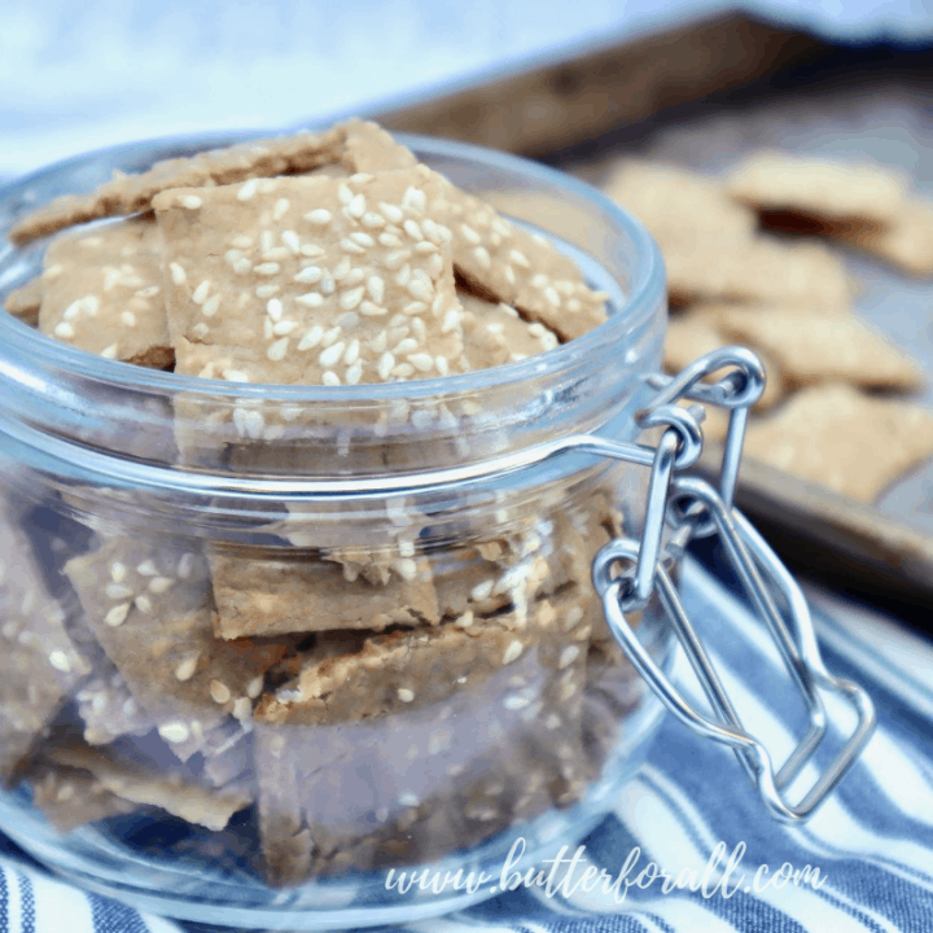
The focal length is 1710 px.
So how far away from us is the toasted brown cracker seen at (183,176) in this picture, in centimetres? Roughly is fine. That's 24 cm.
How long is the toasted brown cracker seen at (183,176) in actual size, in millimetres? I'd put the toasted brown cracker seen at (183,176) at 49 mm.
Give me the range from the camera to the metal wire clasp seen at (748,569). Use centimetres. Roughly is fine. Depth: 24 cm.
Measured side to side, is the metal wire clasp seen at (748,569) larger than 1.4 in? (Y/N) N.
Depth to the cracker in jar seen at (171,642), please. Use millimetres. That's 215 mm.
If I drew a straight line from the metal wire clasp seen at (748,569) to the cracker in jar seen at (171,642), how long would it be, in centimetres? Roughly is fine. I get 8 cm.
